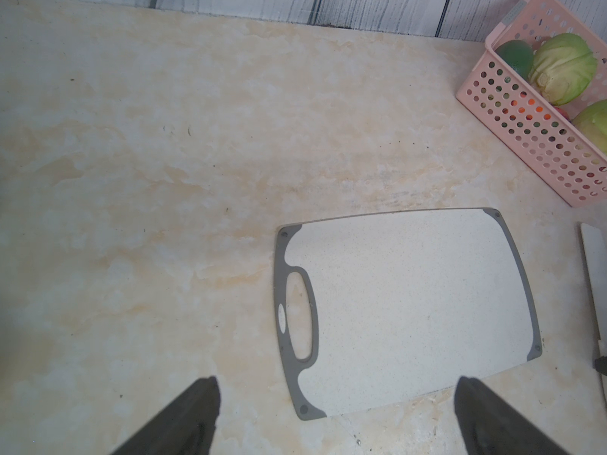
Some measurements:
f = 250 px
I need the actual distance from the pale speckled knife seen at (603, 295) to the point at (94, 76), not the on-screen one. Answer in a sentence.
The Euclidean distance from the pale speckled knife seen at (603, 295) to the point at (94, 76) measures 74.0 centimetres.
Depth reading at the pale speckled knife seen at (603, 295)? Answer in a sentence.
The range from the camera to the pale speckled knife seen at (603, 295) is 34.0 centimetres.
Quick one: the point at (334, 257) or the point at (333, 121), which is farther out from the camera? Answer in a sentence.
Between the point at (334, 257) and the point at (333, 121), the one that lies farther from the camera is the point at (333, 121).
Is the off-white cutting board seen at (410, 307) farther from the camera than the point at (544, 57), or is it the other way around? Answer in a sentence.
In this photo, of the off-white cutting board seen at (410, 307) and the point at (544, 57), the more distant one is the point at (544, 57).
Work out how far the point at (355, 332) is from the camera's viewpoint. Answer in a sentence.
From where the picture was taken, the point at (355, 332) is about 27.8 centimetres away.
